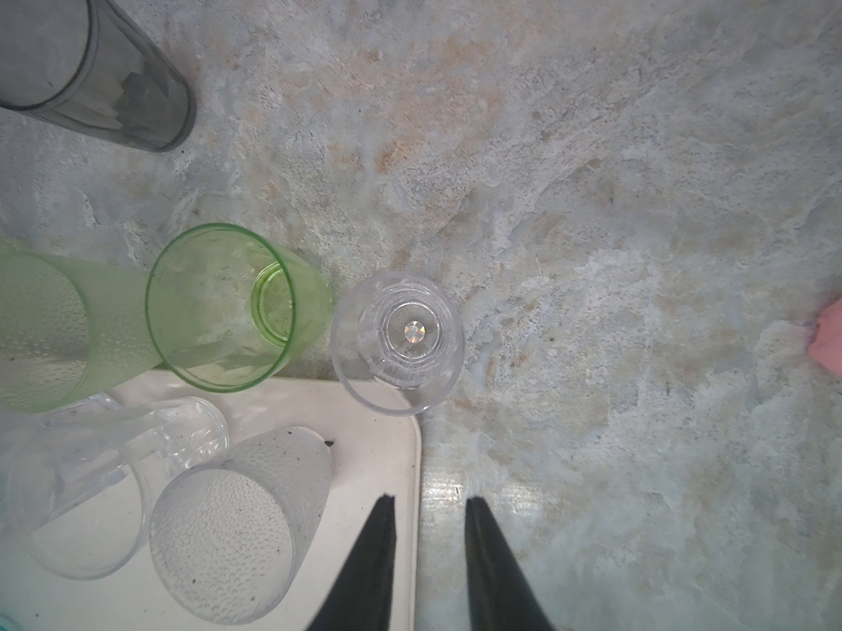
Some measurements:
My fingers vs the pink toy: how far apart, left to right?
(A) right 24 centimetres
(B) left 24 centimetres
(A) right 24 centimetres
Report the distance the pink toy lies ahead of the fingertips along the gripper's heading.
(A) 22 centimetres
(B) 5 centimetres
(C) 11 centimetres
(D) 3 centimetres
(C) 11 centimetres
